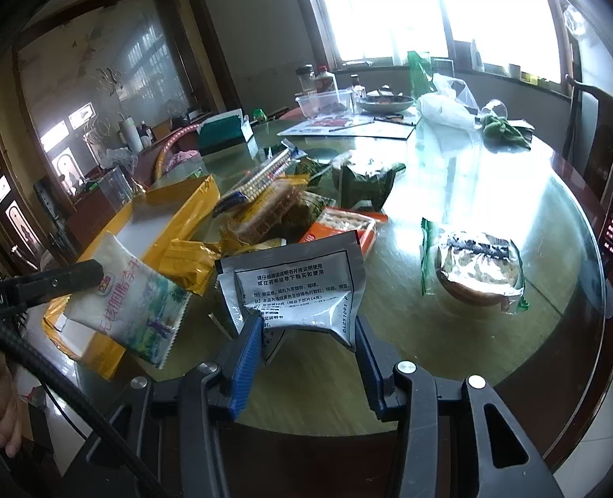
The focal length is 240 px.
Range to the spot at (263, 94) in cm?
=> 164.3 cm
i need the depth for the spot at (454, 209)
Give it in cm.
=> 25.6 cm
i need the depth for the spot at (395, 87)
Give it in cm.
=> 122.3 cm
Guess how far the spot at (373, 369) is from the lens. Give it in cm.
=> 7.5 cm
